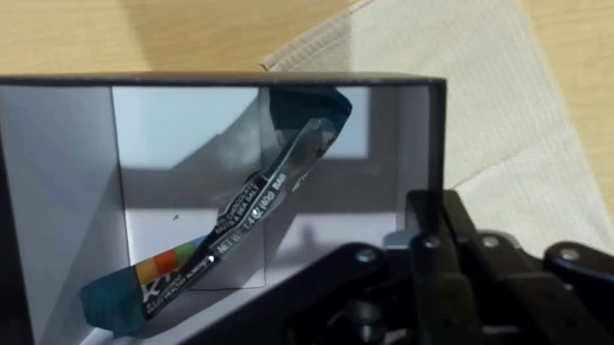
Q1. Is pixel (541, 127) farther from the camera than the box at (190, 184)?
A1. yep

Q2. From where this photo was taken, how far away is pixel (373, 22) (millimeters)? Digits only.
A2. 397

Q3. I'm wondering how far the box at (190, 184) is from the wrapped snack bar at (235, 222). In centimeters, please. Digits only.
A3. 6.4

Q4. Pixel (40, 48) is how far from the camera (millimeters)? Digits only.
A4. 421

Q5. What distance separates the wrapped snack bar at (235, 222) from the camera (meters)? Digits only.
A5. 0.209

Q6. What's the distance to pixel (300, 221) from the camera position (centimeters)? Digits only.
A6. 26.9

